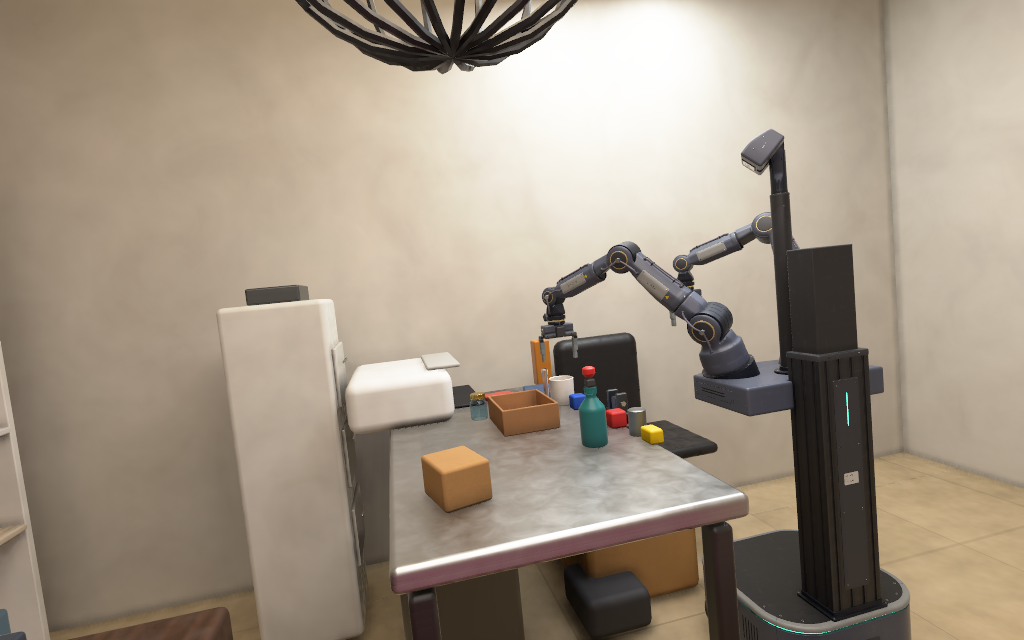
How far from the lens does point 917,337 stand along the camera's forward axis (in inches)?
115.84

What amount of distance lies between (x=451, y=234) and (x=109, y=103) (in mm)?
1464

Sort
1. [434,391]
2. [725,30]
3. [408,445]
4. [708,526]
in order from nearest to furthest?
[708,526] → [408,445] → [434,391] → [725,30]

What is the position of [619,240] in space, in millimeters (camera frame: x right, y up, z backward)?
(547, 405, -2616)

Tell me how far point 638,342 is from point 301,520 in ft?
5.711

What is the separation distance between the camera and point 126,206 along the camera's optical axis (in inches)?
83.03

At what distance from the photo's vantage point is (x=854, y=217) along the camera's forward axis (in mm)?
2943

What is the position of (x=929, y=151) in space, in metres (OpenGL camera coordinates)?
(2.247, 0.907, -2.766)

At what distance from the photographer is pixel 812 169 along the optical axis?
2864mm

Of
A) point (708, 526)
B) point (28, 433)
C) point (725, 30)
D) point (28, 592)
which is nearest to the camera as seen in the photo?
point (708, 526)

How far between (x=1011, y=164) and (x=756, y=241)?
1.128m

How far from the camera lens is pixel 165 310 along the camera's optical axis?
2.158 m

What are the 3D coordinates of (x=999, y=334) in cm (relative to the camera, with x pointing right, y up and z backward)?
(241.0, -7.2, -254.2)

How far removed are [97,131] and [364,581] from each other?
211.5 centimetres

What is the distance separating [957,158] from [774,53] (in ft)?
3.511

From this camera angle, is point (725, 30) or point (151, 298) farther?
point (725, 30)

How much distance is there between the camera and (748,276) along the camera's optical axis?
9.185ft

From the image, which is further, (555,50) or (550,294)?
(555,50)

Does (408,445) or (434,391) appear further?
(434,391)

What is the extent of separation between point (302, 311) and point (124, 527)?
1.324 m

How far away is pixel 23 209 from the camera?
6.654 feet

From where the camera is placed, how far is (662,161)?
2.652 metres

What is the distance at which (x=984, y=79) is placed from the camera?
248.4 cm
